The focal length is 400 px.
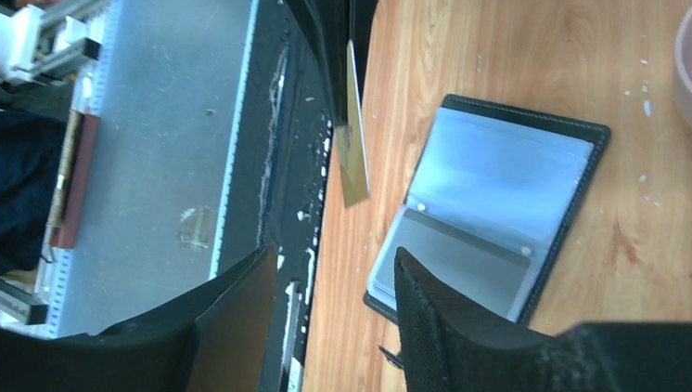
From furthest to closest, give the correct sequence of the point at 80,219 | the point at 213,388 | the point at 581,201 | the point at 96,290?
the point at 80,219 > the point at 96,290 > the point at 581,201 > the point at 213,388

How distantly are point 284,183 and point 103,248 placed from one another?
1.076 ft

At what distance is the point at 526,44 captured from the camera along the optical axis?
0.837ft

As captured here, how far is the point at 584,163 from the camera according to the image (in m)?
0.214

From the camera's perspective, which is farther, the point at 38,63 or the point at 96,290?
the point at 38,63

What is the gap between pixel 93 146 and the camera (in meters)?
0.595

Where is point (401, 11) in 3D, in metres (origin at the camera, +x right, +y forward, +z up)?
(0.044, 0.318, 0.146)

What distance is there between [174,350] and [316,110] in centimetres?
30.5

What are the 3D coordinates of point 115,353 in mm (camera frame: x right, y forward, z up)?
(-28, 48, -19)

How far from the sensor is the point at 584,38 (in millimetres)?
236

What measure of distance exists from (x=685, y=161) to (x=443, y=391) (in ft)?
0.683

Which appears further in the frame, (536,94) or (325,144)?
(325,144)

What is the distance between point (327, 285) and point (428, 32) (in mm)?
207

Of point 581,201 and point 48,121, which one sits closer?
point 581,201

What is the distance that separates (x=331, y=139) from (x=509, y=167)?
0.498ft

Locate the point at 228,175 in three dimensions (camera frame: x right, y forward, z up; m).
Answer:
(-0.118, 0.403, 0.021)

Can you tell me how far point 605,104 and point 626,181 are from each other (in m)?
0.046

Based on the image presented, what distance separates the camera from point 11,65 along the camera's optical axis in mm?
784

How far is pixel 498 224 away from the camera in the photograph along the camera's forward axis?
9.30 inches

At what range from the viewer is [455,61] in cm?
28.2

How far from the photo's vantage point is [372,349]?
279mm

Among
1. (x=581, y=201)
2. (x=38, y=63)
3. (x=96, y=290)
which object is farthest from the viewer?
(x=38, y=63)

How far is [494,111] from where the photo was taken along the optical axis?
253 millimetres
